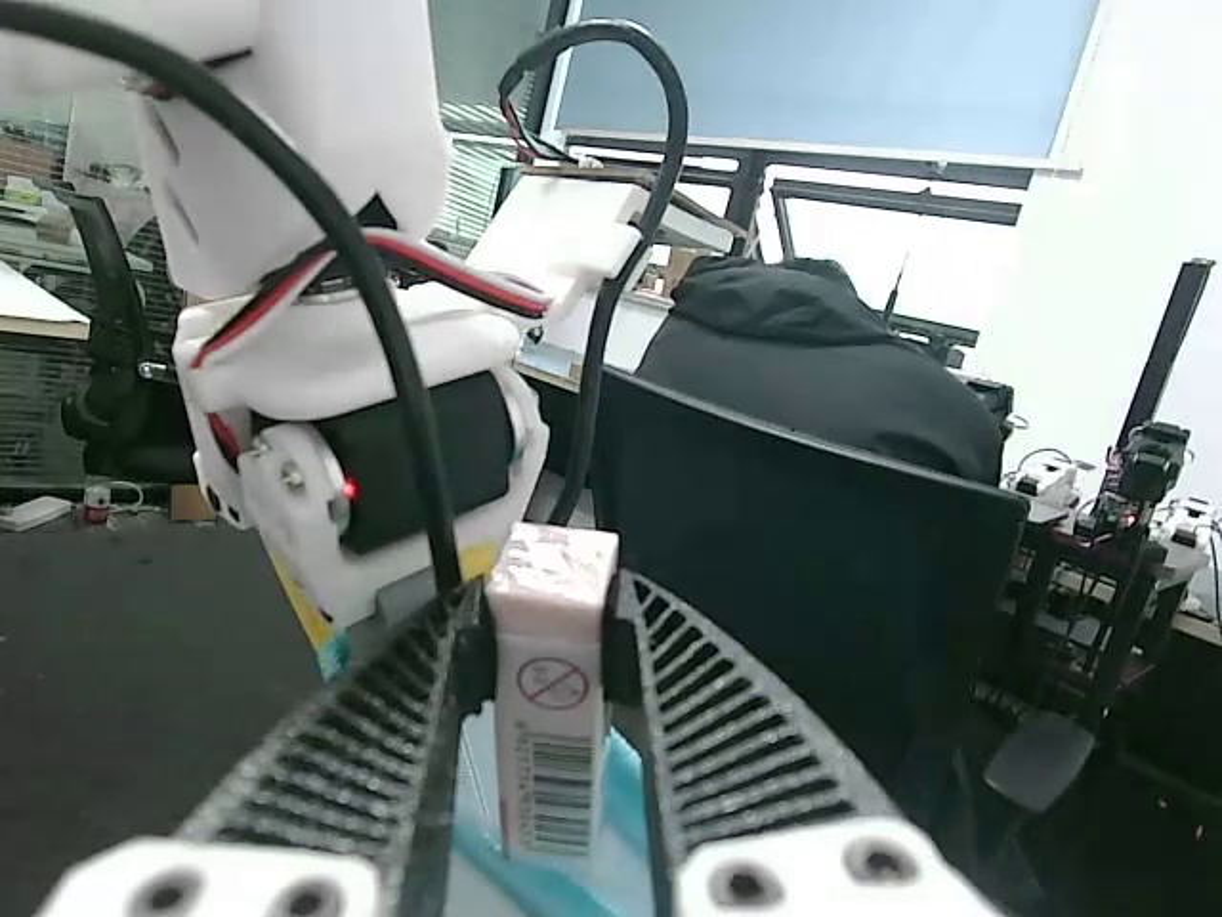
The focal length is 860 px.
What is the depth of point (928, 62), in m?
2.323
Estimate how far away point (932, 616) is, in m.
0.680
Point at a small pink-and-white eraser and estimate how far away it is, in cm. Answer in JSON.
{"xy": [550, 690], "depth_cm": 13.0}
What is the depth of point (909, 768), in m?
0.720
